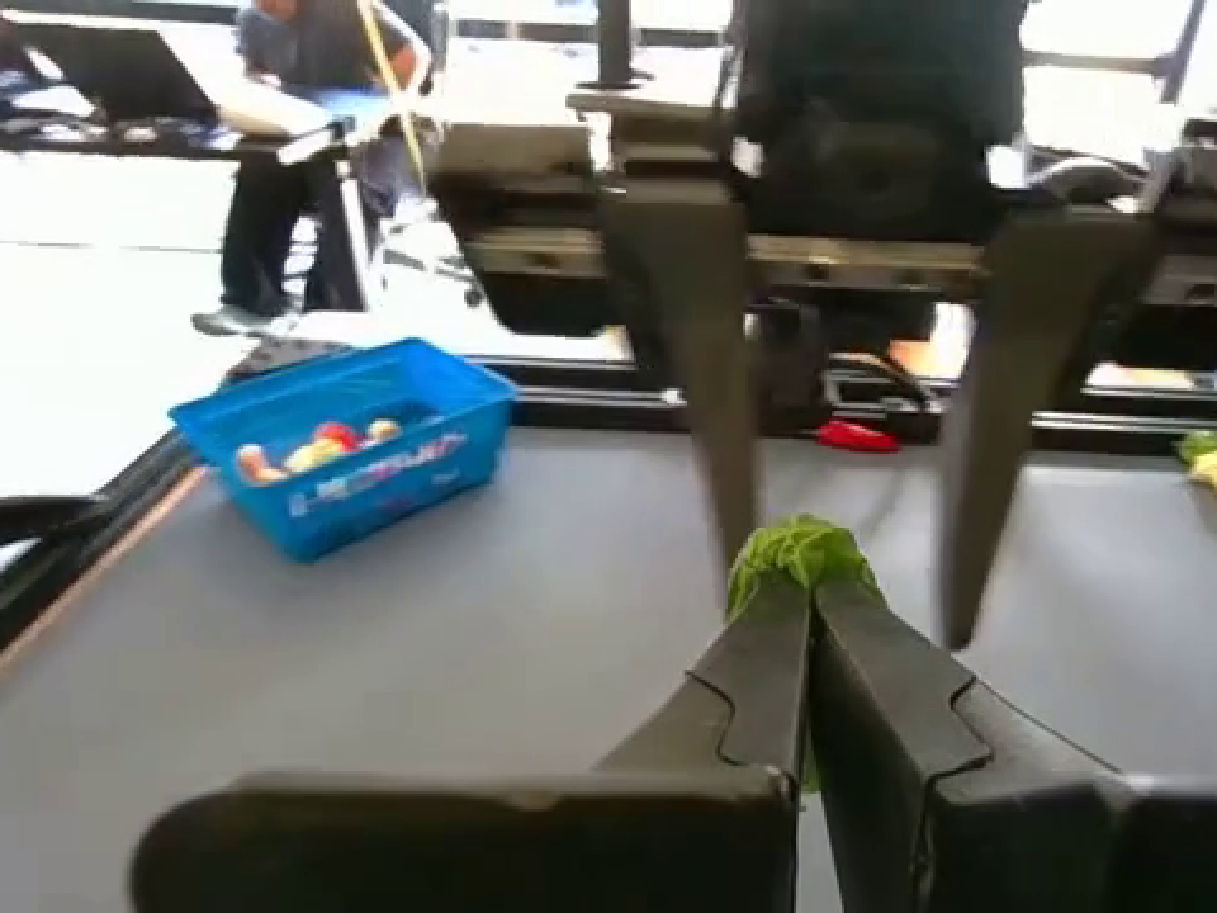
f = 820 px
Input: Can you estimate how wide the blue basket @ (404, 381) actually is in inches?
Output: around 6.1 inches
